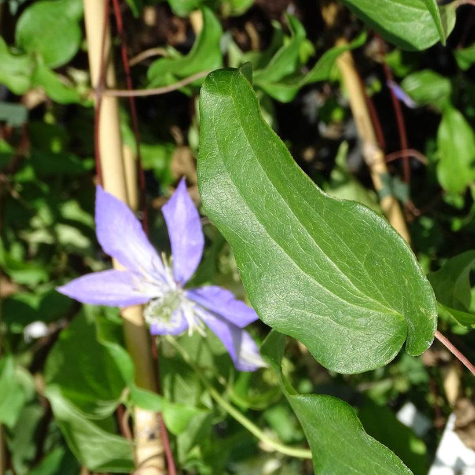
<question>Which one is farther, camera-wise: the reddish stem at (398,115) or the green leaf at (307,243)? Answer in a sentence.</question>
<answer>Ranking the reddish stem at (398,115) and the green leaf at (307,243) by depth, the farther comes out as the reddish stem.</answer>
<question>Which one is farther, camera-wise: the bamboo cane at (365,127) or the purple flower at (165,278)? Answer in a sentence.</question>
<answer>Ranking the bamboo cane at (365,127) and the purple flower at (165,278) by depth, the farther comes out as the bamboo cane.</answer>
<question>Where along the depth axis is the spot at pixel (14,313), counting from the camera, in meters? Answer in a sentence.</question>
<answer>Seen from the camera, the spot at pixel (14,313) lies at a depth of 0.365 m.</answer>
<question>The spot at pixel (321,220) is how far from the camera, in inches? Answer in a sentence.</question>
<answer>Relative to the camera, the spot at pixel (321,220) sits at a depth of 9.7 in.</answer>
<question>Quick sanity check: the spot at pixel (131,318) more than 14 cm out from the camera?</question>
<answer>Yes.</answer>
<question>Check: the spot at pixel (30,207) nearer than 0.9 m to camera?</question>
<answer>Yes.</answer>
